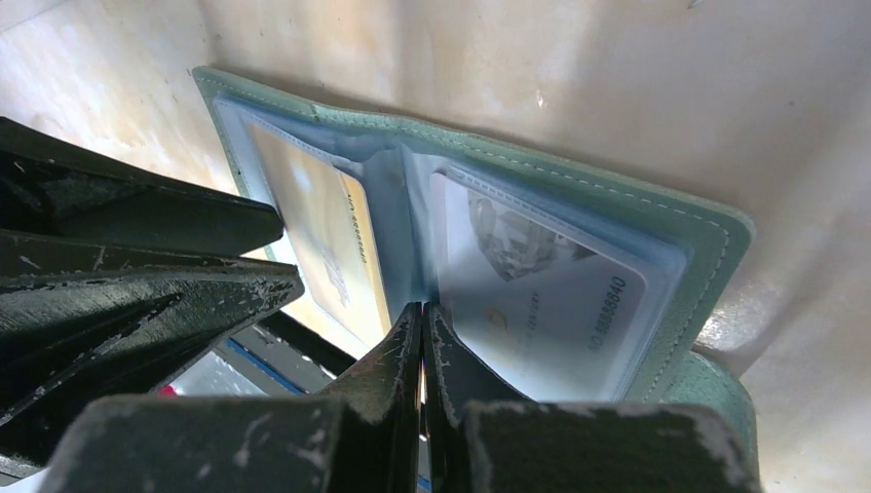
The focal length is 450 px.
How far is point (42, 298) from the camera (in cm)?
9.8
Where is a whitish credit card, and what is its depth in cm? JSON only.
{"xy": [539, 297], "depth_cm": 10.7}
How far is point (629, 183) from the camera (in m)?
0.085
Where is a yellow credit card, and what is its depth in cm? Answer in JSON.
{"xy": [318, 195], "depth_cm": 13.2}
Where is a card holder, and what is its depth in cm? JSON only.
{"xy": [676, 233], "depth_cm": 8.3}
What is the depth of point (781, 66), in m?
0.064
